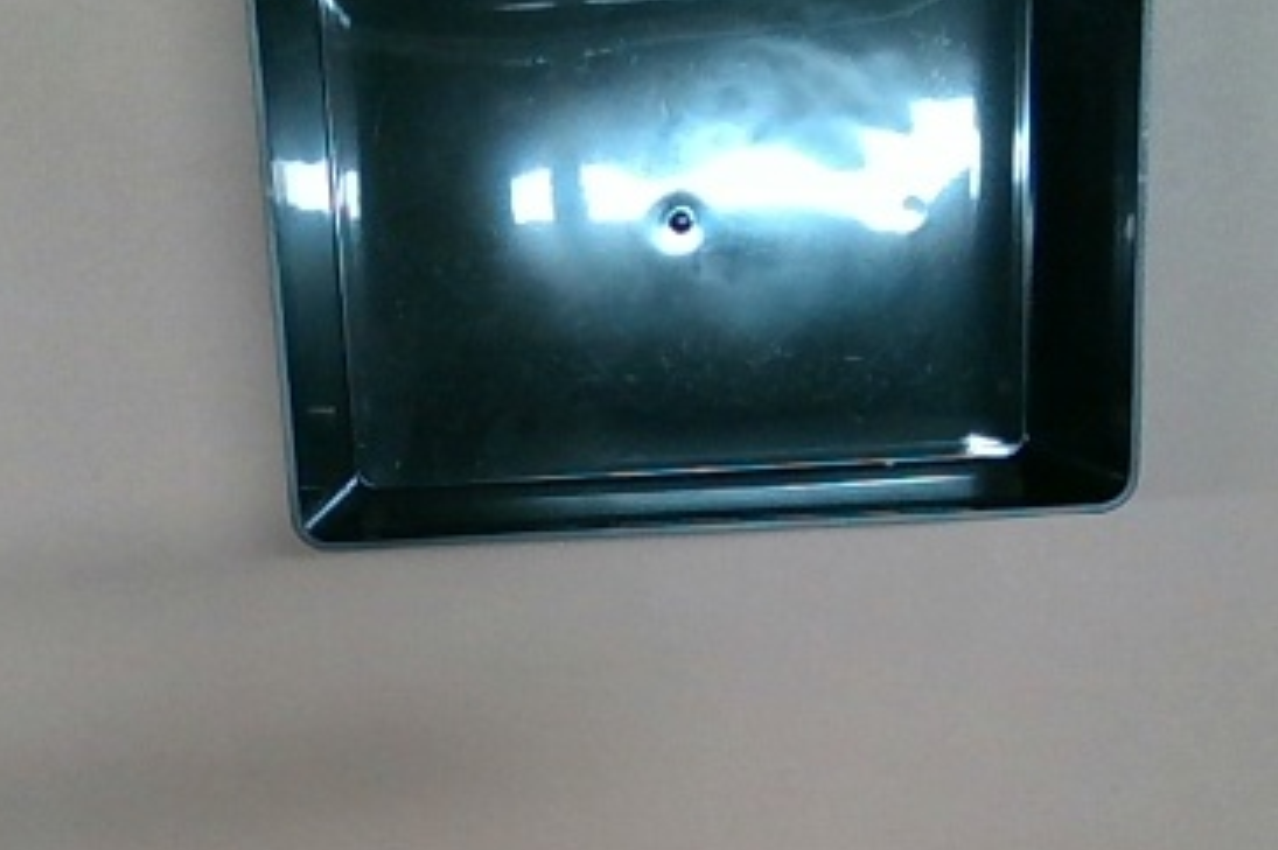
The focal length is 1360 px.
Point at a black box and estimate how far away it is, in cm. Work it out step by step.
Location: (1090, 183)
Edge pixels: (271, 217), (1138, 164)
Size in pixels = √((1138 − 271)² + (217 − 164)²) = 869 px
Actual size ≈ 34.1 cm
Distance = focal length × actual size ÷ size in pixels = 1360 × 34.1 ÷ 869 = 53.4 cm
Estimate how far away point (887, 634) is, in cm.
62.4
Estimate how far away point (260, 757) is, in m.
0.649
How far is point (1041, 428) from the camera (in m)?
0.592
